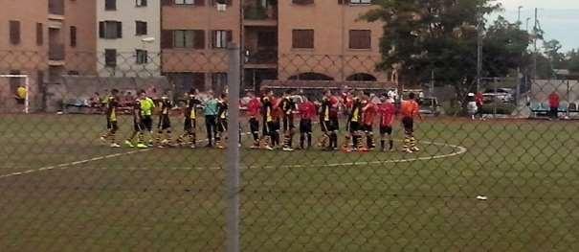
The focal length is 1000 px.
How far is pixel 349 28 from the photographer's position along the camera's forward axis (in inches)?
2403

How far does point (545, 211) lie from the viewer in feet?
45.9

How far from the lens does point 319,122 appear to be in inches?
1180

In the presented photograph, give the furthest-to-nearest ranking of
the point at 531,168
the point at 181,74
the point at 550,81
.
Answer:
the point at 531,168
the point at 181,74
the point at 550,81

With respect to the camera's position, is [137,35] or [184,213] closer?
[184,213]

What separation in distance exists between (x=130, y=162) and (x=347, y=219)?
11300 millimetres

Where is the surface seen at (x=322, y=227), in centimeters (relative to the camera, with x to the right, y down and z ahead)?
(42, 126, 1240)

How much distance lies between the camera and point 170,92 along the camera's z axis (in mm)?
22766

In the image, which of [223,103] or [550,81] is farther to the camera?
[223,103]

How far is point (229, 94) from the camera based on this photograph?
19.2 ft

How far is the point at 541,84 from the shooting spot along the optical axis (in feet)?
34.8

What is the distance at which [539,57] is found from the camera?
181 ft

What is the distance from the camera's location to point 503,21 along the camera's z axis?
188ft

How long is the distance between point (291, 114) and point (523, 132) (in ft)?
50.2

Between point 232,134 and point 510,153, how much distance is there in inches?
753

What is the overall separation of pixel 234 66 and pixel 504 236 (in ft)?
22.7

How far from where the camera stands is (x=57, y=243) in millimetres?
10789

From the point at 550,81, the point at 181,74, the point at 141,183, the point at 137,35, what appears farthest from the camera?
the point at 137,35

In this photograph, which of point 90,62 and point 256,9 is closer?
point 90,62

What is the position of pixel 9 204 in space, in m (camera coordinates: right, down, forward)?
(-4.00, 1.12, 14.22)

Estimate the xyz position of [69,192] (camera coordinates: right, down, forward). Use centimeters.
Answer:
(-347, 104, 1573)

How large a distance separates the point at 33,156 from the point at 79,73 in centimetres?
952

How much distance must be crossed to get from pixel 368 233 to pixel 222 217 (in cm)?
219
